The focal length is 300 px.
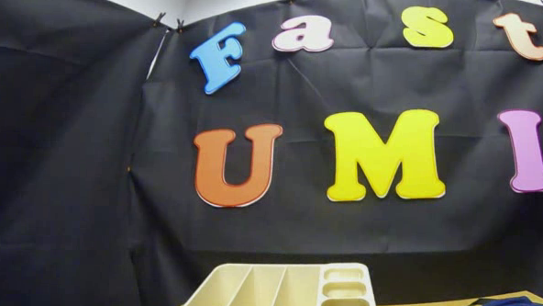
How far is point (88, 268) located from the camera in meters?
0.732

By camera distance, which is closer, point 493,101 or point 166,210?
point 493,101

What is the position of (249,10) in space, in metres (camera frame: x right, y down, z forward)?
(-0.128, -0.706, 1.116)

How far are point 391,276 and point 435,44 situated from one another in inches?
34.39

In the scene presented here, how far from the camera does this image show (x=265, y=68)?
38.63 inches

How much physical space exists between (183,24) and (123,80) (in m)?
0.478

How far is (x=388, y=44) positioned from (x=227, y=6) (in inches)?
31.68

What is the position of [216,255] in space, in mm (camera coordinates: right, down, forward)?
(-177, 342, 828)

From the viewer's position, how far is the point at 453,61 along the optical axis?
790 millimetres

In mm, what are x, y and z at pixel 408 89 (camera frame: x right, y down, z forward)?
(406, -243, 813)

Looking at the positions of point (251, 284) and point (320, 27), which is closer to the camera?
point (251, 284)

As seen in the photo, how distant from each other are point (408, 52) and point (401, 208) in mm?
582

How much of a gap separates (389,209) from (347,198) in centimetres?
12.4

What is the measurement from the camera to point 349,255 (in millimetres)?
714

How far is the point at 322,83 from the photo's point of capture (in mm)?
897

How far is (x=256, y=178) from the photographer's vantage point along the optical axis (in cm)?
86.5

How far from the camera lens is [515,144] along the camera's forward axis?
2.047 feet

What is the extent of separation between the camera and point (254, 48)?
1.023 m

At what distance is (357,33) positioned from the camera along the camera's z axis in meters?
0.924

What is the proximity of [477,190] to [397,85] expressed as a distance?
43.4 centimetres
